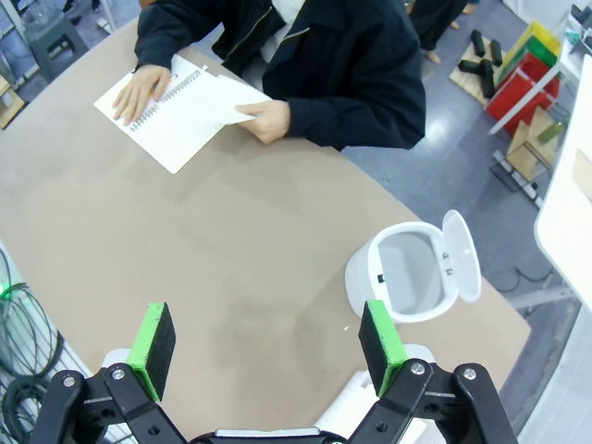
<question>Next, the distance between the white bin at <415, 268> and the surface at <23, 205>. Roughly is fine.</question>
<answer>768 millimetres</answer>
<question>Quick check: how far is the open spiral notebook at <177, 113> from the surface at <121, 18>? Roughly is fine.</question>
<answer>1953 millimetres</answer>
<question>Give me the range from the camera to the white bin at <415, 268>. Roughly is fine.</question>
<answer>542 millimetres</answer>
